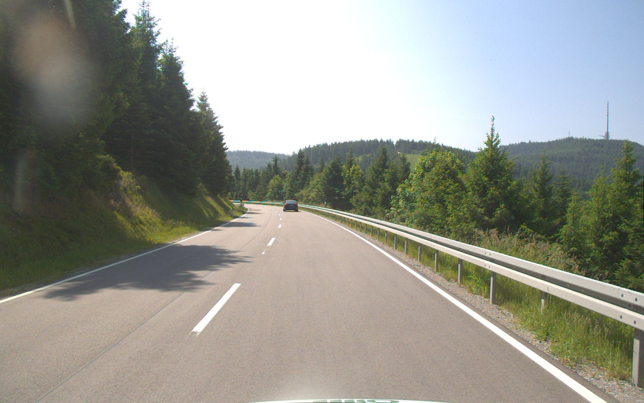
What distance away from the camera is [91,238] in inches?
737

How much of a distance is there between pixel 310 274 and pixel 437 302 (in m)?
3.63

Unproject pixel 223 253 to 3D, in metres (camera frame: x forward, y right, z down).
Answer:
(15.86, -3.04, 1.53)

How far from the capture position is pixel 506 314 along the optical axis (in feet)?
25.4

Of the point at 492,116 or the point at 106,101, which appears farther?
the point at 492,116

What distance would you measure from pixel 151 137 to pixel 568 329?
114ft

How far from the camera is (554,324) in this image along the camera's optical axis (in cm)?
633

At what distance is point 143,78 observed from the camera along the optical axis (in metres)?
40.9

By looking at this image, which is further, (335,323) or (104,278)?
(104,278)

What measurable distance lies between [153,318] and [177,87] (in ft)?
112

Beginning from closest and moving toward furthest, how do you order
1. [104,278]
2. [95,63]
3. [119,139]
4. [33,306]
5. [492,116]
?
[33,306], [104,278], [95,63], [492,116], [119,139]

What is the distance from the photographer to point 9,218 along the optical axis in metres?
15.4

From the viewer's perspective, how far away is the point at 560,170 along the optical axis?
56.0 m

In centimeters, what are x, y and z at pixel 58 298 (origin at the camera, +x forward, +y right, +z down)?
(908, -451, 159)

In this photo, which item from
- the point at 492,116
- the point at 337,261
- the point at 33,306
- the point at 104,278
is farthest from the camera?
the point at 492,116

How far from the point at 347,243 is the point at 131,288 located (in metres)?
10.5

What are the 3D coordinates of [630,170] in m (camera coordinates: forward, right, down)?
(38.95, 21.77, -1.91)

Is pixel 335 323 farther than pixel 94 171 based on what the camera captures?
No

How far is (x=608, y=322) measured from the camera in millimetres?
5700

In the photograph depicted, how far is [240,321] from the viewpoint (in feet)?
22.8

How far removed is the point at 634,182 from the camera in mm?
38536

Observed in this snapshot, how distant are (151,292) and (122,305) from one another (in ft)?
3.61

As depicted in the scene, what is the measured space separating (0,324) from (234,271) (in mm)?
5120
